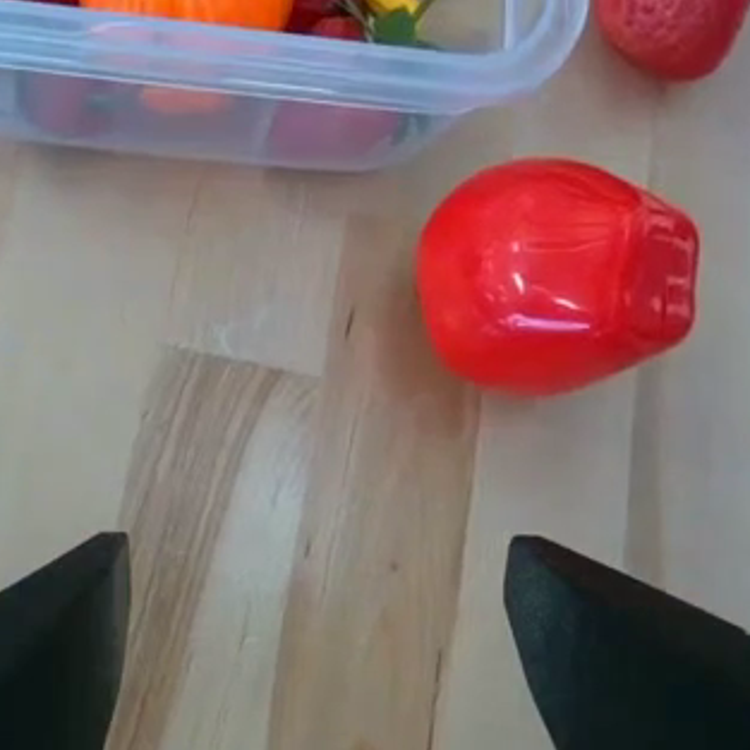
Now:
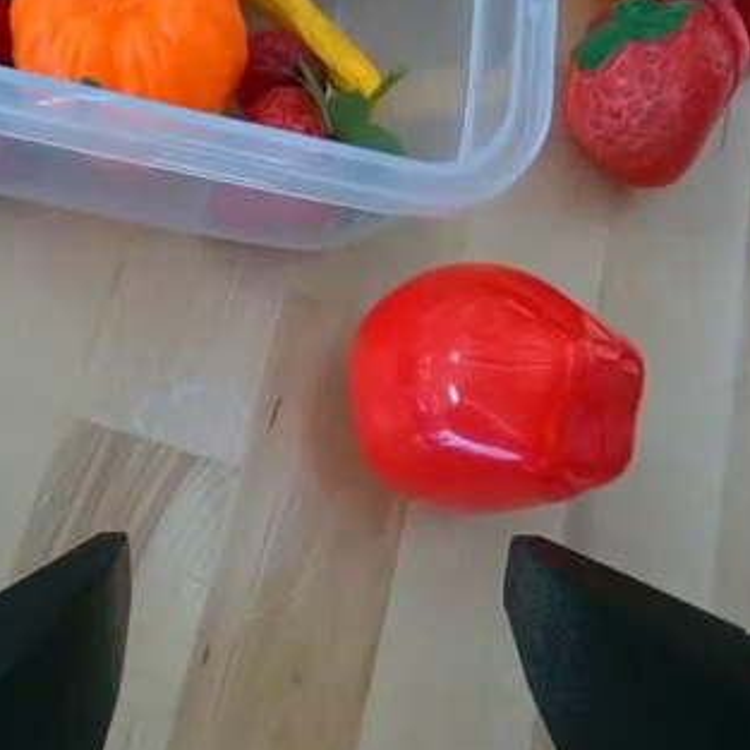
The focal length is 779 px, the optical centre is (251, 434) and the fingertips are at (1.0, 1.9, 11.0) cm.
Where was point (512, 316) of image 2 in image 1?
[566, 198]
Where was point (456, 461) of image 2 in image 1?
[526, 340]
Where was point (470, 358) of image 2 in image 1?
[530, 244]
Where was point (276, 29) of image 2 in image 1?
out of view
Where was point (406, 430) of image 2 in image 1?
[475, 321]
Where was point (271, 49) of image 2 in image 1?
out of view
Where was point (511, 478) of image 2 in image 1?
[581, 348]
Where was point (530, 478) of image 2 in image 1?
[599, 345]
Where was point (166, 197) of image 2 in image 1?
[230, 130]
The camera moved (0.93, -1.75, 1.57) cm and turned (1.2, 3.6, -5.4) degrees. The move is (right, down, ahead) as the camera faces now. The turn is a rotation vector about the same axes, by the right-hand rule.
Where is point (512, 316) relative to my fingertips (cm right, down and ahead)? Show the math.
In image 1: (566, 198)
Lens distortion: small
Corrected for the turn = (566, 198) rotated by (-1.2, -3.6, 5.4) degrees = (528, 248)
Parallax in y = 248 - 316 = -68 px
Pixels from centre = 248 - 434 = -186 px
Depth = (focal length * move down - pixels from centre * move ahead) / parallax = (779 * (-1.75) - (-186) * 1.57) / (-68) = (-1363.25 - (-292.02)) / (-68) = -1071.23 / (-68) = 15.8 cm
Right of the camera = (x - centre x) * depth / focal length = (512 - 251) * 15.8 / 779 = 5.3 cm
Down from the camera = (y - centre y) * depth / focal length = (316 - 434) * 15.8 / 779 = -2.4 cm
From the fingertips = (right, down, depth) - fingertips = (5.3, -2.4, 15.8) - (1.0, 1.9, 11.0) = (4.3, -4.3, 4.8) cm
Between the fingers? no
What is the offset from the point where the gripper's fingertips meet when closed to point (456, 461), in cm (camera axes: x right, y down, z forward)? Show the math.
In image 1: (526, 340)
Lens distortion: small
Corrected for the turn = (526, 340) rotated by (-1.2, -3.6, 5.4) degrees = (478, 382)
Parallax in y = 382 - 461 = -79 px
Pixels from centre = 382 - 434 = -52 px
Depth = (focal length * move down - pixels from centre * move ahead) / parallax = (779 * (-1.75) - (-52) * 1.57) / (-79) = (-1363.25 - (-81.64)) / (-79) = -1281.61 / (-79) = 16.2 cm
Right of the camera = (x - centre x) * depth / focal length = (456 - 251) * 16.2 / 779 = 4.3 cm
Down from the camera = (y - centre y) * depth / focal length = (461 - 434) * 16.2 / 779 = 0.6 cm
From the fingertips = (right, down, depth) - fingertips = (4.3, 0.6, 16.2) - (1.0, 1.9, 11.0) = (3.3, -1.3, 5.2) cm
Between the fingers? no
